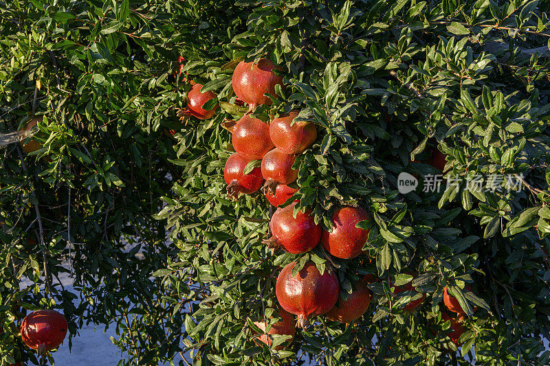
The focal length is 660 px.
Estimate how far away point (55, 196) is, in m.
1.38
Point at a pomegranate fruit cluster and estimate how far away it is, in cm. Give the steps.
Location: (264, 138)
Opposite edges: (258, 61), (272, 204)
Size in the image = √((272 - 258)² + (204 - 61)²) = 144 px
Actual size ≈ 19.9 cm
Distance = focal length · actual size / size in the image = 660 · 19.9 / 144 = 91.2 cm
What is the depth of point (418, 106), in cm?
87.2
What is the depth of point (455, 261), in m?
0.87
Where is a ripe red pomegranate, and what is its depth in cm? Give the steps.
Location: (306, 291)
Opposite edges: (275, 290), (337, 293)
Size in the image = √((337 - 275)² + (293 - 290)²) = 62 px
Actual size ≈ 8.4 cm
Distance = focal length · actual size / size in the image = 660 · 8.4 / 62 = 89.4 cm
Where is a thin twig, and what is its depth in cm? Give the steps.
Location: (40, 229)
Opposite edges: (20, 146), (51, 293)
Size in the image = √((51 - 20)² + (293 - 146)²) = 150 px
Actual size ≈ 27.5 cm
Distance = focal length · actual size / size in the image = 660 · 27.5 / 150 = 121.0 cm
